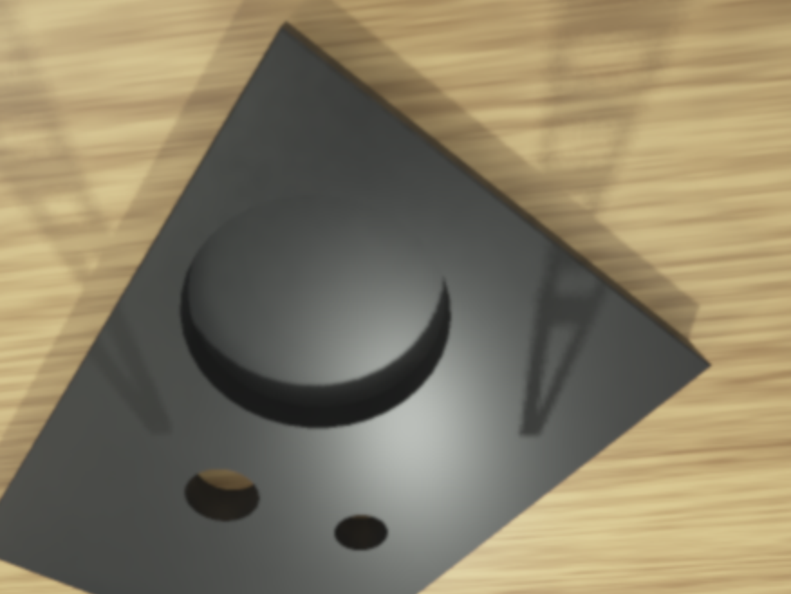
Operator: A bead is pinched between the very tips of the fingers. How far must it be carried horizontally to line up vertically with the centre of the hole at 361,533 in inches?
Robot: 0.4
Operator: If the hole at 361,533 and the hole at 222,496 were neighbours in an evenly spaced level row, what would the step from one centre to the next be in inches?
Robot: 1.4
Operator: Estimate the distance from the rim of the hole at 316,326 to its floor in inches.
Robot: 0.3
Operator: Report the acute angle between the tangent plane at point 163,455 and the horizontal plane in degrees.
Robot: 0
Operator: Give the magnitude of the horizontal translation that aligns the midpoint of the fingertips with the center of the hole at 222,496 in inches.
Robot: 1.4
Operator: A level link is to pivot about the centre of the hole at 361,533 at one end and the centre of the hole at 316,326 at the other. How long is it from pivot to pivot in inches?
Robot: 2.4
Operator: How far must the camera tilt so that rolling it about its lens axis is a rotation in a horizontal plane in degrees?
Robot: 29
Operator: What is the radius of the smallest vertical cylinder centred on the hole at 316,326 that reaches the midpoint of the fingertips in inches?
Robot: 2.1
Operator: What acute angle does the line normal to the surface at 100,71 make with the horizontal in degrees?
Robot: 90
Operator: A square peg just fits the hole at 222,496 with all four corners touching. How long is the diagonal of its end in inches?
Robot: 0.7
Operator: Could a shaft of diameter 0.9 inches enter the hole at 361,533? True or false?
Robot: false
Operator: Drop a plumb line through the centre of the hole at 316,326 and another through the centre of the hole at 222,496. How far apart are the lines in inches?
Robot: 2.1
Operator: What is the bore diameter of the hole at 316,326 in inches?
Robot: 2.1
